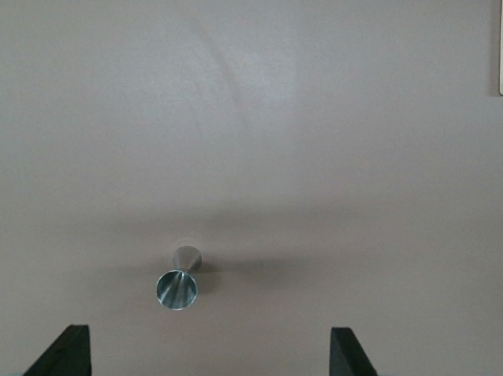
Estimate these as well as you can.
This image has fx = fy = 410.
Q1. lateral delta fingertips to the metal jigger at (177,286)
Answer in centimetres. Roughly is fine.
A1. Lining my fingers up with the metal jigger at (177,286) takes a sideways move of 6 cm to the left.

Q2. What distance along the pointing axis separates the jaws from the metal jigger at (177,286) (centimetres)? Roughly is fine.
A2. Measured along the approach axis, the fingertips are short of the metal jigger at (177,286) by 31 cm.

